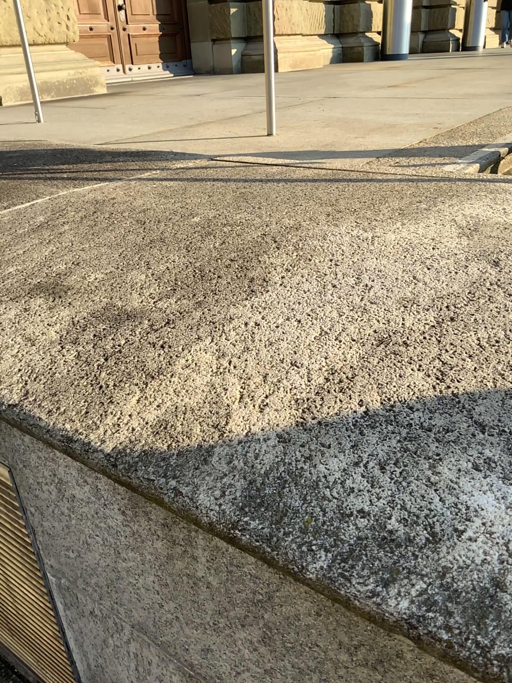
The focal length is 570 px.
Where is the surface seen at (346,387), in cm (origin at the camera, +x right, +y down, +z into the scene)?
(11, 6, 65)

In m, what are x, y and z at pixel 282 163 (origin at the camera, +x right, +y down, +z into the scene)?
(0.09, -0.55, 1.83)

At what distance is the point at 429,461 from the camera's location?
538mm

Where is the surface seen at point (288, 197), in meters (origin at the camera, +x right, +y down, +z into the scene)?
(0.08, -0.34, 1.40)

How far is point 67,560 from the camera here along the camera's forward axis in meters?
1.11

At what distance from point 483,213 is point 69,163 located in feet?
4.69

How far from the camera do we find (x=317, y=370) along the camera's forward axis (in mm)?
687

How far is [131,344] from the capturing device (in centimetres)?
79

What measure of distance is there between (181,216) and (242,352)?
0.65 m

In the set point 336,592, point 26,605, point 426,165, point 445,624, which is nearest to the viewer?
point 445,624

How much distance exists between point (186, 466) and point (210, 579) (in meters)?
0.31

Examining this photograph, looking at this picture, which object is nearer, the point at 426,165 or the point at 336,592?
the point at 336,592

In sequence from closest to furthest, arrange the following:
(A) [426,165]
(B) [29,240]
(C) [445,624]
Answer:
(C) [445,624], (B) [29,240], (A) [426,165]

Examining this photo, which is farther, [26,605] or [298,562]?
[26,605]

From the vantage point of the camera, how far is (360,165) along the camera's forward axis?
5.72ft

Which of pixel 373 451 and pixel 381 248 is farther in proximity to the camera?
pixel 381 248

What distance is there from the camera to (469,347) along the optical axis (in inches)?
27.9

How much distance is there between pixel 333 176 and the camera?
1.61 metres

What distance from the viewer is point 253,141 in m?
2.38

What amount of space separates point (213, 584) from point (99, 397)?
12.6 inches

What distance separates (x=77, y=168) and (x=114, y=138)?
76 centimetres

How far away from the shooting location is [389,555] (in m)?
0.45

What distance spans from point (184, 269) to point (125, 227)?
12.3 inches
